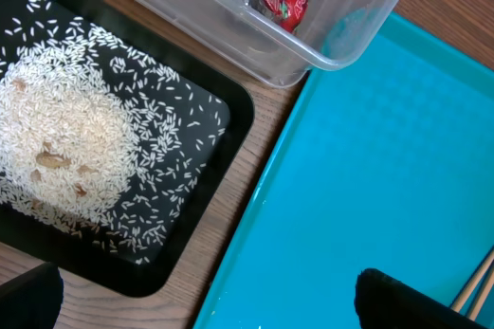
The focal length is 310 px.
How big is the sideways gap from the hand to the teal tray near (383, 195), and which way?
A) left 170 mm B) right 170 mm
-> B) right 170 mm
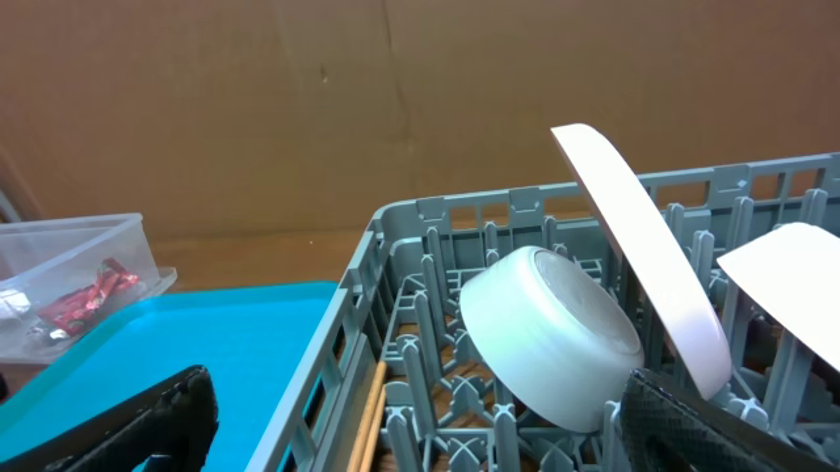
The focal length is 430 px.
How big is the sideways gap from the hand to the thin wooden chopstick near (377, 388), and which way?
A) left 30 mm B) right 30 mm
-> A) left 30 mm
